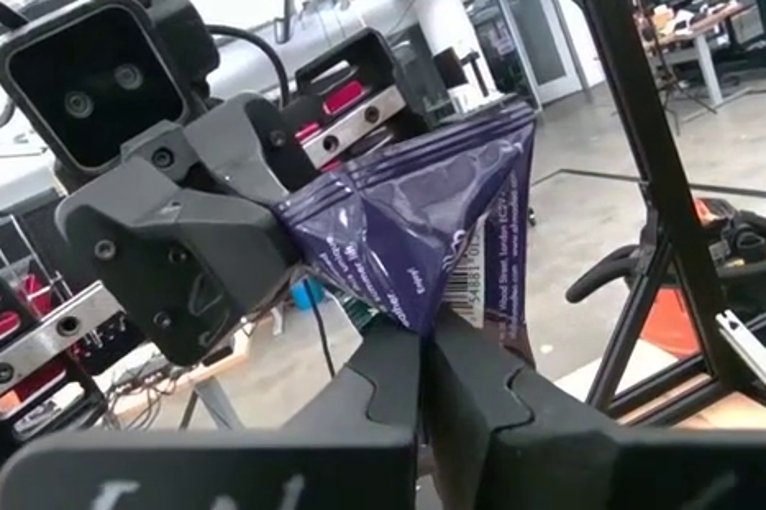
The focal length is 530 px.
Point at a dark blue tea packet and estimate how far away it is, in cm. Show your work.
Position in the image: (420, 200)
Edges: (276, 210), (525, 223)
Size in pixels = √((525 - 276)² + (223 - 210)²) = 249 px
Actual size ≈ 4.9 cm
Depth = focal length × actual size / size in pixels = 530 × 4.9 / 249 = 10.4 cm
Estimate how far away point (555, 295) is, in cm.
287.0
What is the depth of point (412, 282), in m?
0.09
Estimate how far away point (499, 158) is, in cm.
10.0
